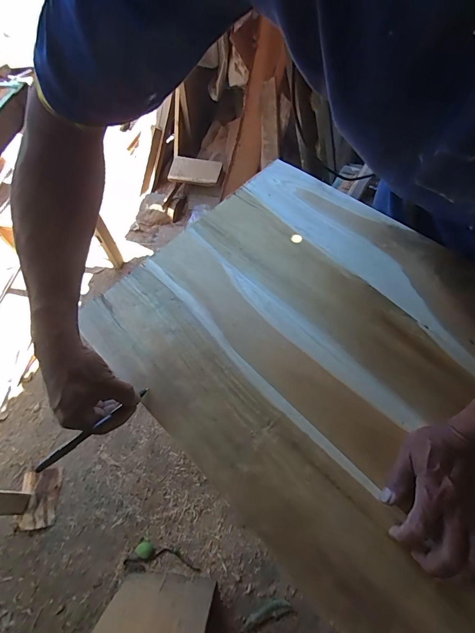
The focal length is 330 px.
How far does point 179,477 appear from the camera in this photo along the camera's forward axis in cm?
108.9

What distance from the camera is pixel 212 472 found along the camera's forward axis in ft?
1.269

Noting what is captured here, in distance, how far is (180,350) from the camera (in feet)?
1.539

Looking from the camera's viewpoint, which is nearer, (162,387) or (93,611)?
(162,387)

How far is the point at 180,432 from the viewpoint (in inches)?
16.24

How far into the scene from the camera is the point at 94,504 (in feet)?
3.474

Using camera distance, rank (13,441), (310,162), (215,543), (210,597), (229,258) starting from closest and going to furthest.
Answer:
(229,258), (210,597), (215,543), (13,441), (310,162)

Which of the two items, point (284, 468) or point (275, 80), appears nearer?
point (284, 468)

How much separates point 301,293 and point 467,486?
295 mm

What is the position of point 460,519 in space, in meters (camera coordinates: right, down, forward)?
(0.209, 0.191, 0.312)

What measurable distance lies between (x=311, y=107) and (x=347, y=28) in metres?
1.131

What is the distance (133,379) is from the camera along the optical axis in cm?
44.4

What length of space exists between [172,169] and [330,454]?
1.505 metres

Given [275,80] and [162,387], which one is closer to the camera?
[162,387]

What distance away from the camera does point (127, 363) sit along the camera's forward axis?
0.457 meters

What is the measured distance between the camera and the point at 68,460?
3.623 ft

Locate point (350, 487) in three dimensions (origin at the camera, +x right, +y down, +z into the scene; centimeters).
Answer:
(12.5, 18.9, 36.6)

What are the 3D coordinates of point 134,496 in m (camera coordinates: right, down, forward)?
(-0.333, 0.581, 1.070)

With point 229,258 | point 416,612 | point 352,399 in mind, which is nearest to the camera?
point 416,612

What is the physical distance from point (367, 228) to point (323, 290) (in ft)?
0.510

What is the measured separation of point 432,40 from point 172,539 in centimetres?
120.8

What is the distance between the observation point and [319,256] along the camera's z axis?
0.529 metres

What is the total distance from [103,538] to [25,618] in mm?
263
